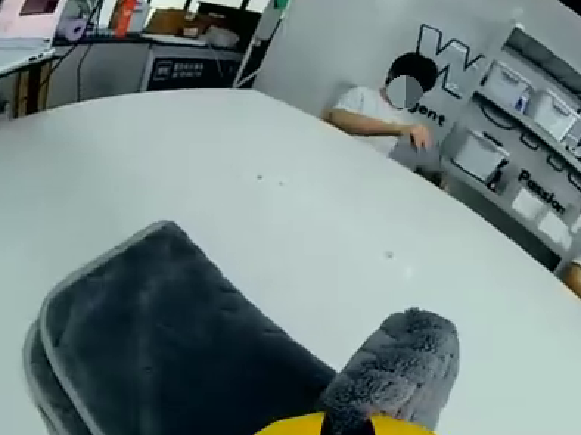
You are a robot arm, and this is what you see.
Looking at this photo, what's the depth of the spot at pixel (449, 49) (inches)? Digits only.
78.7
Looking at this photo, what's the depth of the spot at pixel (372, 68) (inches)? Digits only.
88.6
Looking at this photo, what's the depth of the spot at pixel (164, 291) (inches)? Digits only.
8.4
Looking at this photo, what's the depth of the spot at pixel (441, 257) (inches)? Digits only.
19.9
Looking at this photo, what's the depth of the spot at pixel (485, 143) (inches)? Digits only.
64.9
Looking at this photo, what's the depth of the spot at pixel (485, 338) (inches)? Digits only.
13.7
